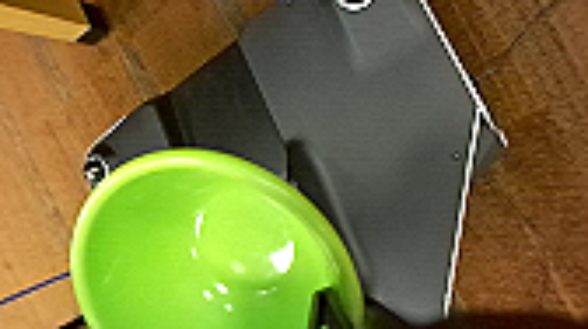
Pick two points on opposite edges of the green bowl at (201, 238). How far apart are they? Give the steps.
True size ≈ 10.7 cm
Endpoints: (75, 238), (341, 238)
Size in pixels = 341 − 75 = 266 px
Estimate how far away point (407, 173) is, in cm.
37.9
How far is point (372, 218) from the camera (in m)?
0.394
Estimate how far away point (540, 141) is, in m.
0.597
